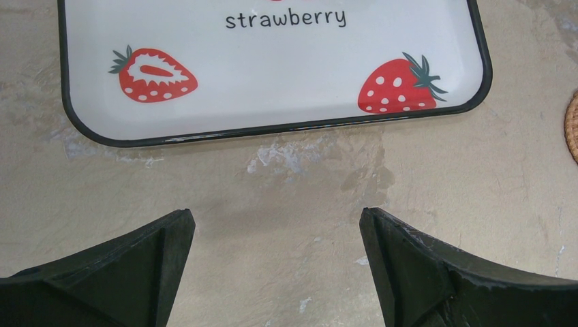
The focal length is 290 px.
Depth estimate for the white strawberry-print tray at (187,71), please. -> The white strawberry-print tray sits about 239 mm away.
Side offset from my fingertips to the white strawberry-print tray? -> 79 mm to the left, approximately.
